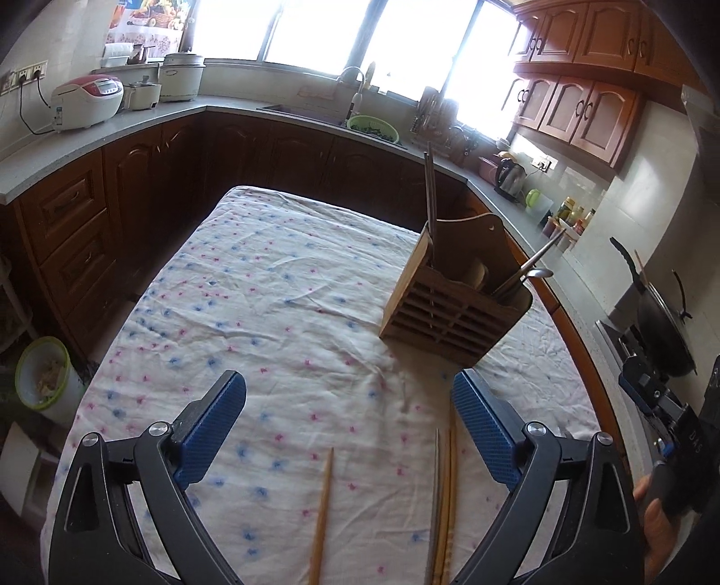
What's the camera depth reading for the point at (x=375, y=283)? Reply in plain English.

I'd say 16.7 inches.

How far is the point at (x=371, y=314) from me, looking through this camera? Reply in plain English.

It's about 14.6 inches away.

Between the point at (x=423, y=392) and the point at (x=171, y=199), which is nearer the lens? Reply in plain English.

The point at (x=423, y=392), I think.

Tell me: the point at (x=310, y=452) or the point at (x=267, y=369), which is nearer the camera? Reply in plain English.

The point at (x=310, y=452) sits closer.

Please compute the straight-line distance between the point at (x=215, y=353) and the point at (x=371, y=314). Reply in plain English.

approx 8.1 inches

What's the distance from my viewpoint to the point at (x=215, y=353)? Reply in plain English.

10.1 inches or so.

